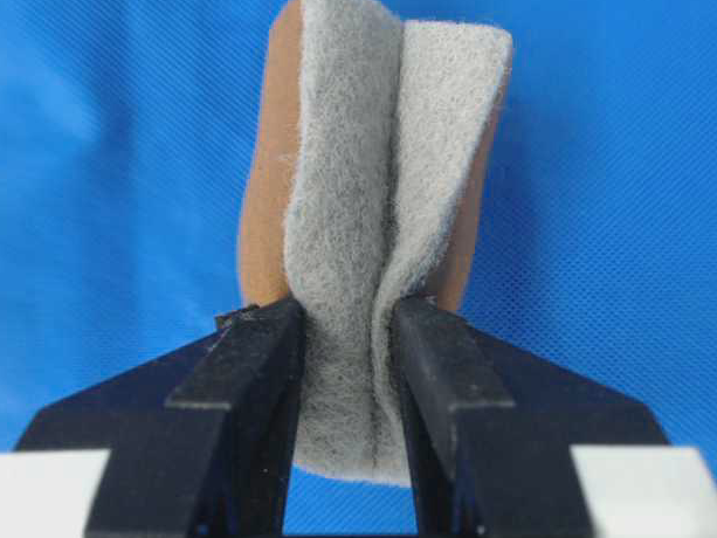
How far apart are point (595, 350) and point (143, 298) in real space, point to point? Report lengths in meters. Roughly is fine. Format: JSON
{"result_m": 0.12}

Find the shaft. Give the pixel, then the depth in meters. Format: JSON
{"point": null, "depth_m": null}

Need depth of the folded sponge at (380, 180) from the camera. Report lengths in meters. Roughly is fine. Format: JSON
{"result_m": 0.16}

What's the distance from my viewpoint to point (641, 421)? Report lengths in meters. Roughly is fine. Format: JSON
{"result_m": 0.08}

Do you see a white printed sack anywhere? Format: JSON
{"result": false}

